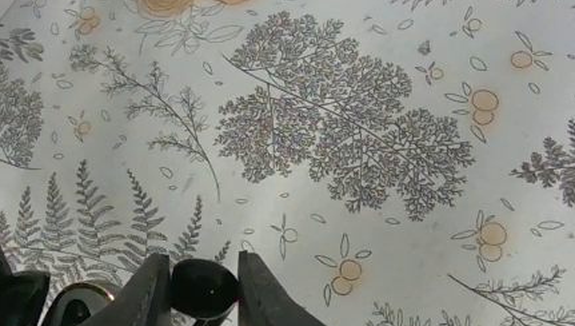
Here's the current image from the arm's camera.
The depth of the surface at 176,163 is 11.5 in.
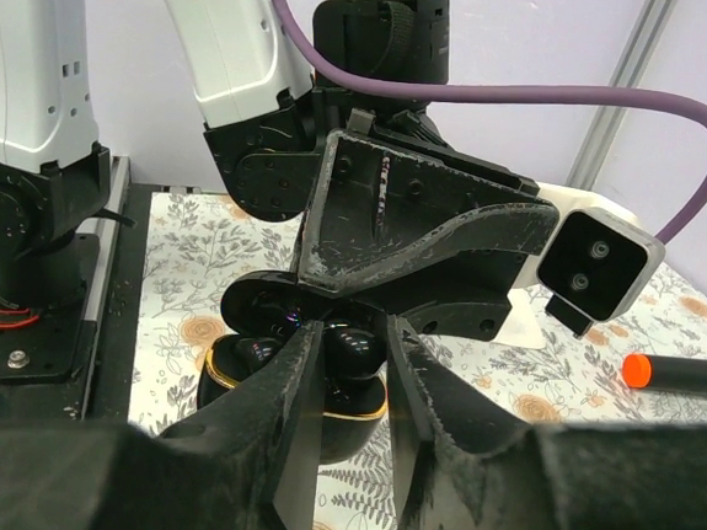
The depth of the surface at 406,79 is 10.6 in.
